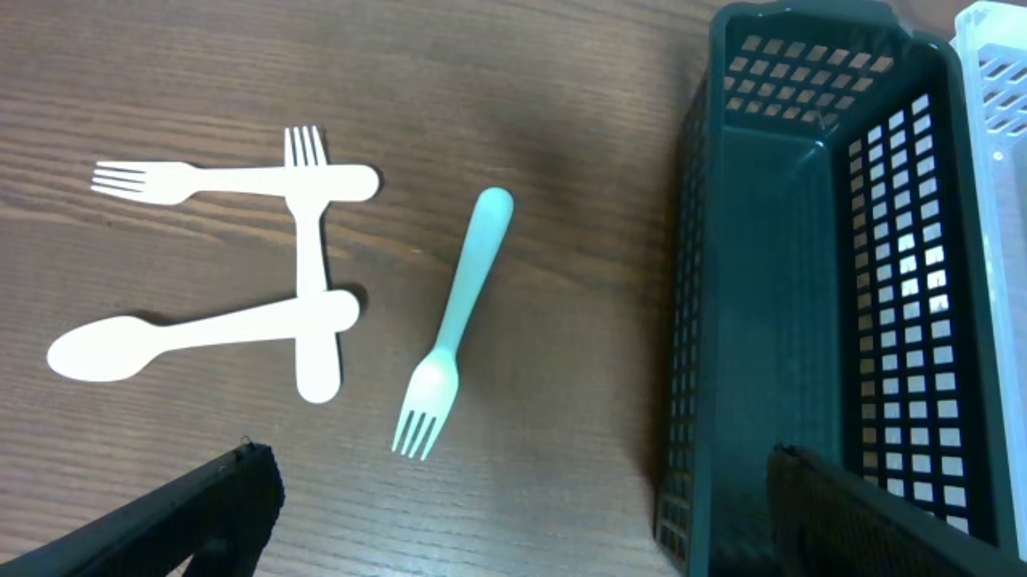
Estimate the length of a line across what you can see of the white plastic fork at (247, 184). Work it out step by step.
Real span ≈ 16.8 cm
Edges: (92, 182), (377, 186)
Span in the image = √((377 − 92)² + (186 − 182)²) = 285 px
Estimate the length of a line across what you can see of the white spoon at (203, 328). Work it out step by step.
Real span ≈ 15.9 cm
Edges: (49, 363), (352, 296)
Span in the image = √((352 − 49)² + (363 − 296)²) = 310 px
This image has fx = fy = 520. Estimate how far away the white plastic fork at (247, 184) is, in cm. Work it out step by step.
Depth = focal length × real span / span in the image = 520 × 16.8 / 285 = 30.7 cm
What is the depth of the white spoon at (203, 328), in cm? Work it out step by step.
Depth = focal length × real span / span in the image = 520 × 15.9 / 310 = 26.7 cm
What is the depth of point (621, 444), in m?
0.28
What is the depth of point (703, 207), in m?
0.24
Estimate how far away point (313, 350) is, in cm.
28.0
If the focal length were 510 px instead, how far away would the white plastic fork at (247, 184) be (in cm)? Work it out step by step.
Depth = focal length × real span / span in the image = 510 × 16.8 / 285 = 30.1 cm
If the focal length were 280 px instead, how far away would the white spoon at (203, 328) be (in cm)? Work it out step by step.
Depth = focal length × real span / span in the image = 280 × 15.9 / 310 = 14.4 cm
